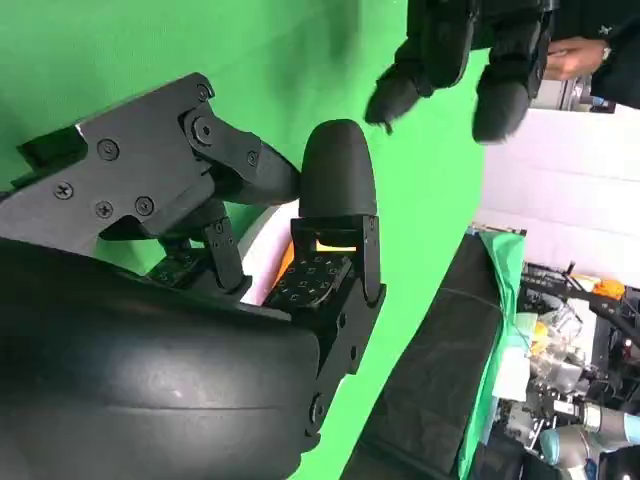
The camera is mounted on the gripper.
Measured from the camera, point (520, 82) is 7.7 in away.
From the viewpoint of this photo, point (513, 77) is 7.7 in away.
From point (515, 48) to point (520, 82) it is 0.8 in.
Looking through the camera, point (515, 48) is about 7.8 in away.
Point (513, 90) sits 7.6 in from the camera.
